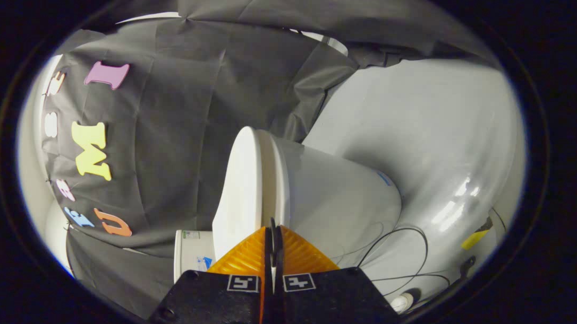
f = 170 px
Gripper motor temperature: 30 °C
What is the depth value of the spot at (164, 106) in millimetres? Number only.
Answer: 675
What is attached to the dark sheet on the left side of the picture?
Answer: Colourful cut-out letters are attached to it.
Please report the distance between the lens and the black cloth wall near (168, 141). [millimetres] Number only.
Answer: 761
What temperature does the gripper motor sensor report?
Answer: 30 °C
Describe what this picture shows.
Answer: A fisheye view shows a gripper with orange fingers in front of a white bucket-like container lying on its side, with a dark sheet bearing colourful letters on the left and a shiny pale surface with black cables on the right.
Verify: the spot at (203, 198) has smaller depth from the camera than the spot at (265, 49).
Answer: No
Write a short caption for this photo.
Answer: A gripper with orange fingers faces a white container beside a dark sheet decorated with colourful letters.
